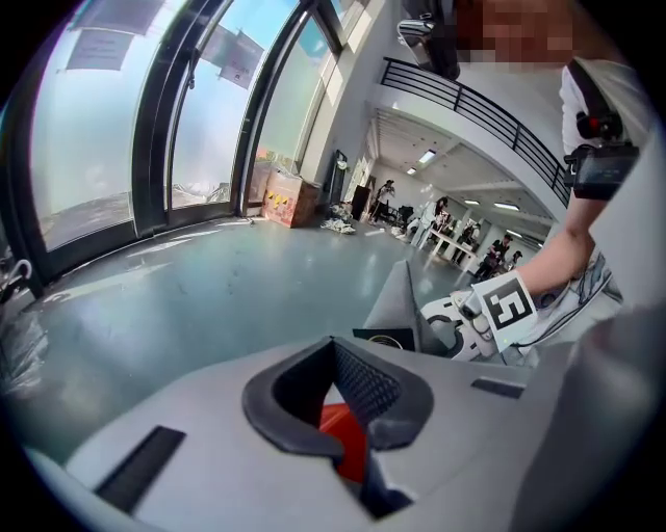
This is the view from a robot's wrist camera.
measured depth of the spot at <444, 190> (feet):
14.7
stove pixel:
stove not visible
